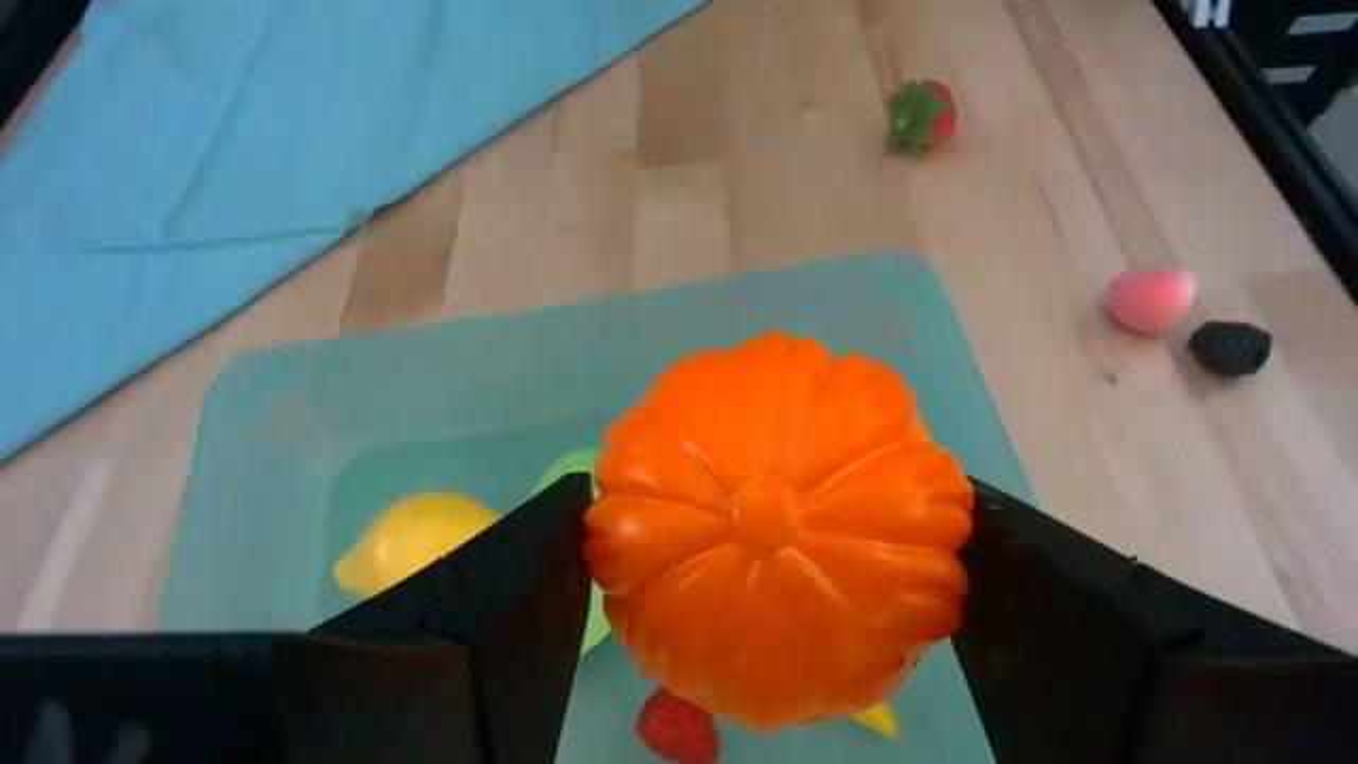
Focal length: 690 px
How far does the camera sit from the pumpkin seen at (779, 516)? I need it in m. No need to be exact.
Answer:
0.07 m
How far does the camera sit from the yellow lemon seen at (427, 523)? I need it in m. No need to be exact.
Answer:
0.23 m
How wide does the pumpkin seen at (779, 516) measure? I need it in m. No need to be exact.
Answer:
0.04 m
